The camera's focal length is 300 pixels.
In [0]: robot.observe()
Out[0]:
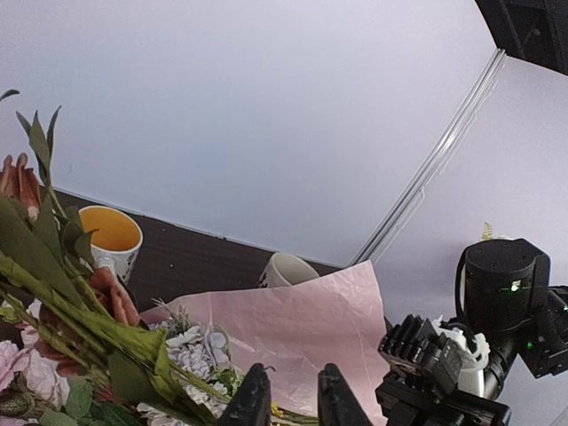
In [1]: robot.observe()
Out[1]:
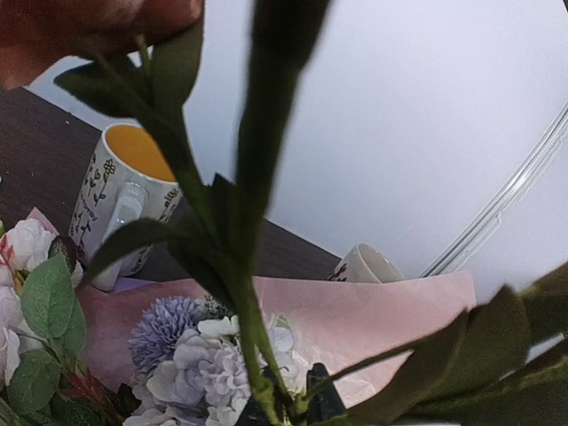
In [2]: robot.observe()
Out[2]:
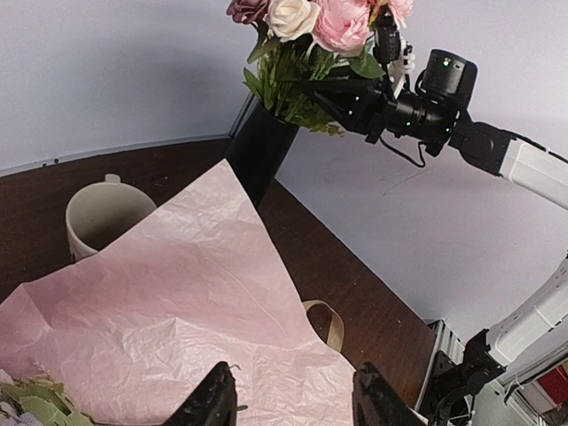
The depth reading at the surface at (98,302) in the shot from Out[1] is 20.9 cm.
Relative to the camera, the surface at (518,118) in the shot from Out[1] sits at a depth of 59.7 cm.
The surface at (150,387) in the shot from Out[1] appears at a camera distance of 13.0 cm.
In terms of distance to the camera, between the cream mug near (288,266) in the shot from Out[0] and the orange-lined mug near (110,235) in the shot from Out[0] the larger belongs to the cream mug.
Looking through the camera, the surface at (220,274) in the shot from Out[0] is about 56.4 cm away.
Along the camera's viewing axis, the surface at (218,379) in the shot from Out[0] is 24.5 cm out.
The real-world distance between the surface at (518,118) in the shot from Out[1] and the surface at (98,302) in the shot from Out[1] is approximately 91.8 cm.
